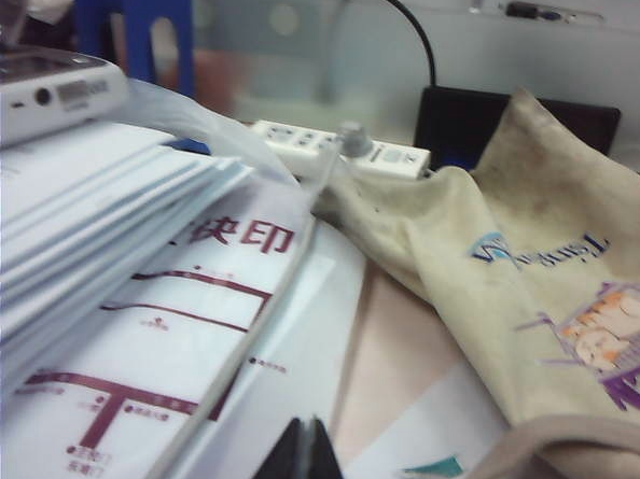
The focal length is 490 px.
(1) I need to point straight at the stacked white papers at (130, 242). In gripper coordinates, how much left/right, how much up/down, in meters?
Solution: 0.128 to the left, then 0.070 down
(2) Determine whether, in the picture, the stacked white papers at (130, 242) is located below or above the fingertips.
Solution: above
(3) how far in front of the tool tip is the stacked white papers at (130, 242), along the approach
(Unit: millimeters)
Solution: 191
